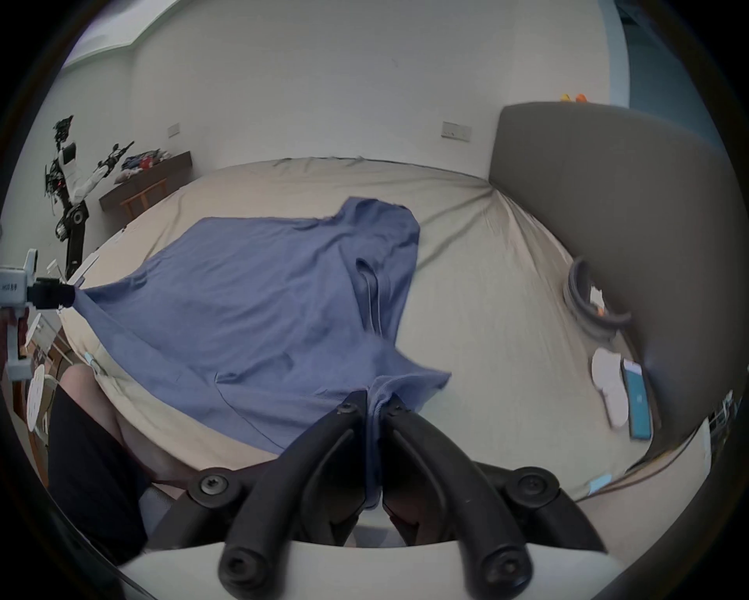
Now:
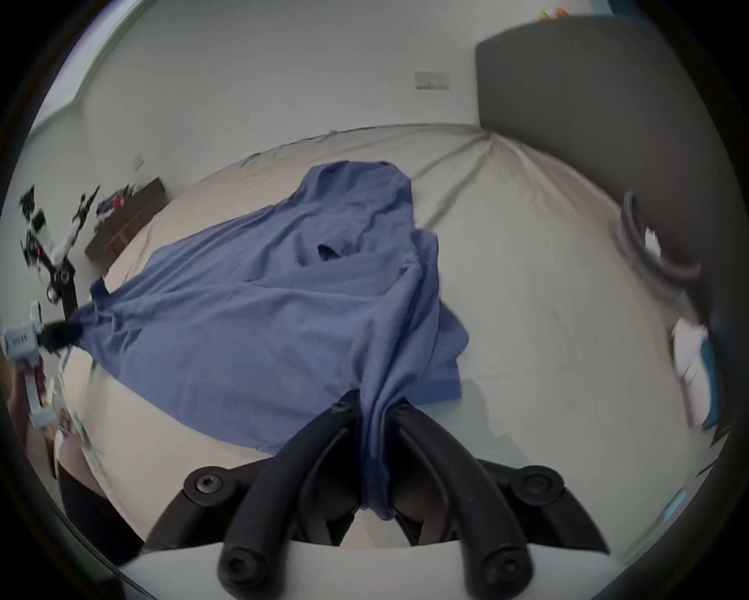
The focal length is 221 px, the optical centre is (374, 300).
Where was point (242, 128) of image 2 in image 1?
[279, 131]
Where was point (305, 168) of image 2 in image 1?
[340, 193]
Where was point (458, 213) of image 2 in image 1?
[448, 256]
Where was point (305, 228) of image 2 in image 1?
[344, 244]
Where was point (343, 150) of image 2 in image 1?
[369, 182]
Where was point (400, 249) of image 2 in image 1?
[409, 275]
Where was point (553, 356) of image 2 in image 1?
[487, 344]
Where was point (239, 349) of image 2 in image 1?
[300, 310]
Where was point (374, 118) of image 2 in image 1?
[398, 153]
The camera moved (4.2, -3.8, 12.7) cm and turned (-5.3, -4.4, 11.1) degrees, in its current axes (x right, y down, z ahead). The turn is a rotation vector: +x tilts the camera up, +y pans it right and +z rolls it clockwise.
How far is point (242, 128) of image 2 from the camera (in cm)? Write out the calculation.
Same point in image 1: (279, 131)
Lens distortion: too large to triangulate
Depth by eye ≈ 88.8 cm
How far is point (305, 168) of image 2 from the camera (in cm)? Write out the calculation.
Same point in image 1: (340, 193)
Lens distortion: too large to triangulate
Depth by eye ≈ 47.0 cm
